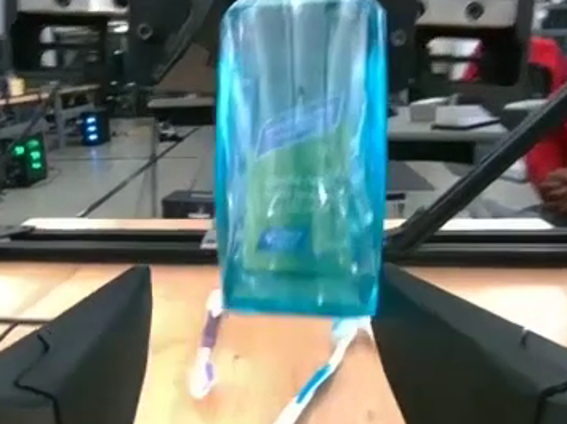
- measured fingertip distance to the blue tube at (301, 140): 32 millimeters
